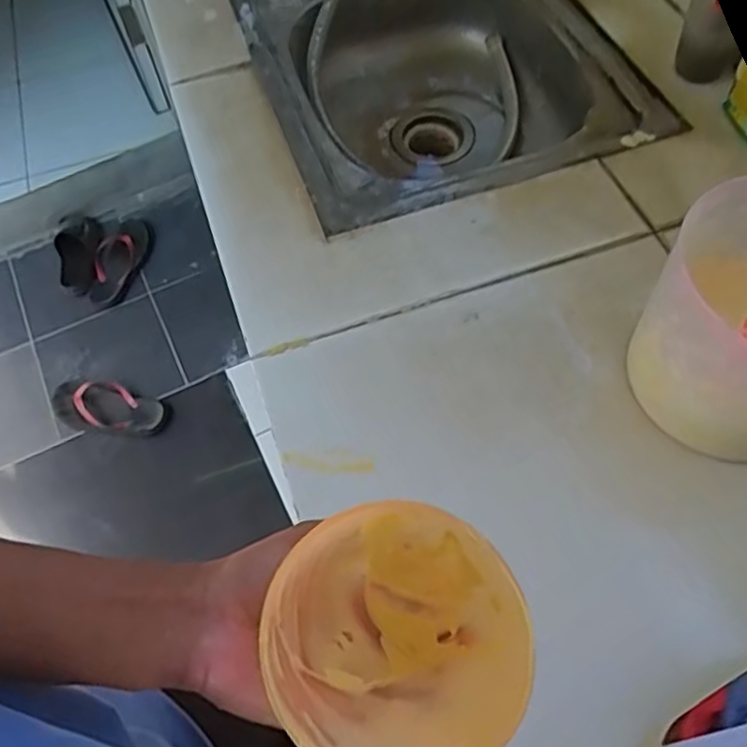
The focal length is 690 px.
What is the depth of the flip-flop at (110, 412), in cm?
151.4
